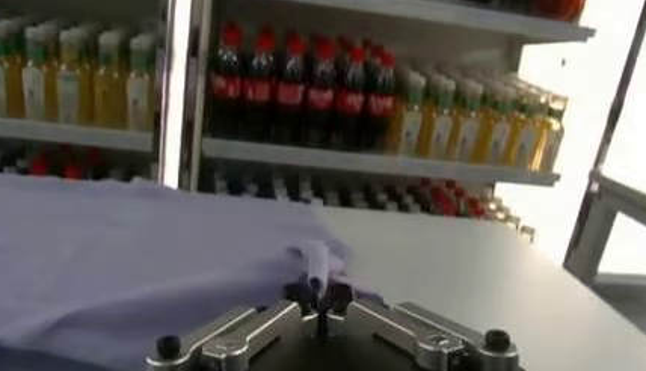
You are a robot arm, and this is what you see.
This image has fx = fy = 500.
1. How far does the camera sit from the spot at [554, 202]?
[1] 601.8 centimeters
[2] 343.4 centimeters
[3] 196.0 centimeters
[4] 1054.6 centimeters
3
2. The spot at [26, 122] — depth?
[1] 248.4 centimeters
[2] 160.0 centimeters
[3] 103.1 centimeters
3
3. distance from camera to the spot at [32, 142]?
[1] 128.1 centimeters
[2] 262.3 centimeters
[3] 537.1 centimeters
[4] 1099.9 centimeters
1
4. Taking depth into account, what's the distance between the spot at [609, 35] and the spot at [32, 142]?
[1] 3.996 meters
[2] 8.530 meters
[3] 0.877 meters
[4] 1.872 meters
4
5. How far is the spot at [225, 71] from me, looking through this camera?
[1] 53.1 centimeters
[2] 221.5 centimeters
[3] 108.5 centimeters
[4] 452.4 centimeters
3
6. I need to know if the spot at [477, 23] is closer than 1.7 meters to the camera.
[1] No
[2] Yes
2
